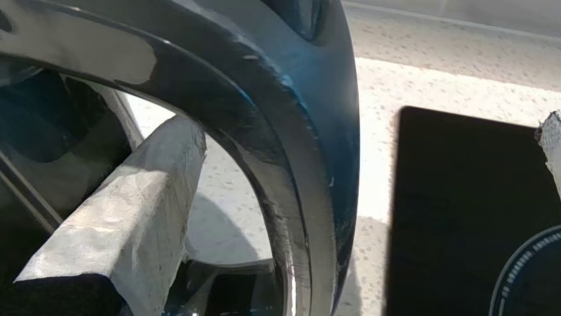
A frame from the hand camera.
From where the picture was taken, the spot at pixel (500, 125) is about 368 millimetres away.
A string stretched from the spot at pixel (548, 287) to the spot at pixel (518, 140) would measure 128 millimetres.
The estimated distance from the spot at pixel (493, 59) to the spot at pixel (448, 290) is 210 millimetres.
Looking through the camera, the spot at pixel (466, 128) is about 367 millimetres away.
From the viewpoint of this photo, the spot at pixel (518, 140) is 362 millimetres away.
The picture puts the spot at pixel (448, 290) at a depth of 296 millimetres.
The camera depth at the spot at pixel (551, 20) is 338 millimetres.
